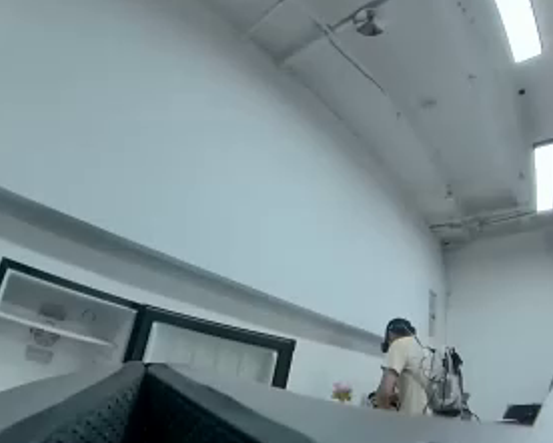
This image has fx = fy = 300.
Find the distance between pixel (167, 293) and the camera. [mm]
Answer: Approx. 1296 mm
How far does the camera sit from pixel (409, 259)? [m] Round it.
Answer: Approx. 3.37 m
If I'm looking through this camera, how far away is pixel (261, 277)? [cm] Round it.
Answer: Approx. 157 cm
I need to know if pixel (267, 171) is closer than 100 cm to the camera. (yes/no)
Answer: No
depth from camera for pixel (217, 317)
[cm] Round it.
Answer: Approx. 149 cm
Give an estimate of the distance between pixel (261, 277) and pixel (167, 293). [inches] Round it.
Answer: Approx. 19 in
